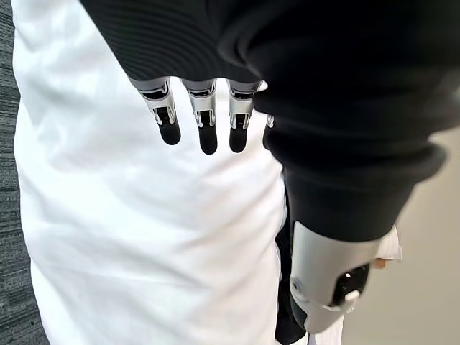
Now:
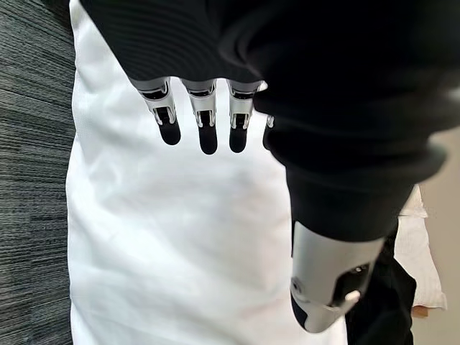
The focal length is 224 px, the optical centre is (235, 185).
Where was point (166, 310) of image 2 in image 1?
[114, 252]
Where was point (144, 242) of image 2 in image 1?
[87, 191]
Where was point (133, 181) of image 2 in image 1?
[71, 133]
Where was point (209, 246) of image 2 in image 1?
[151, 190]
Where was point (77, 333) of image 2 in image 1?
[35, 282]
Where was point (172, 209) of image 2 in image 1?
[111, 157]
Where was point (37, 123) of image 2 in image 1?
out of view
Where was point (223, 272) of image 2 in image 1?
[166, 213]
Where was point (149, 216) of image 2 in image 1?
[90, 166]
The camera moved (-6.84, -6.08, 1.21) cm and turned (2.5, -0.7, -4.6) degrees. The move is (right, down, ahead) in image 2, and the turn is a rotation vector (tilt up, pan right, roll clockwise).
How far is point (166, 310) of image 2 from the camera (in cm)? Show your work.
In image 1: (114, 252)
Lens distortion: small
With the camera's turn undone = (114, 252) rotated by (-2.5, 0.7, 4.6) degrees = (111, 252)
Parallax in y = 252 - 310 = -58 px
Pixels from centre = 252 - 185 = 67 px
Depth = (focal length · move down - pixels from centre · move ahead) / parallax = (224 · (-6.08) - 67 · 1.21) / (-58) = (-1361.92 - 81.07) / (-58) = -1442.99 / (-58) = 24.9 cm
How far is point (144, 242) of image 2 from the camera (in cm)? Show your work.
In image 1: (87, 191)
Lens distortion: small
With the camera's turn undone = (87, 191) rotated by (-2.5, 0.7, 4.6) degrees = (90, 189)
Parallax in x = 90 - 144 = -54 px
Pixels from centre = 90 - 235 = -145 px
Depth = (focal length · move right - pixels from centre · move ahead) / parallax = (224 · (-6.84) - (-145) · 1.21) / (-54) = (-1532.16 - (-175.45)) / (-54) = -1356.71 / (-54) = 25.1 cm
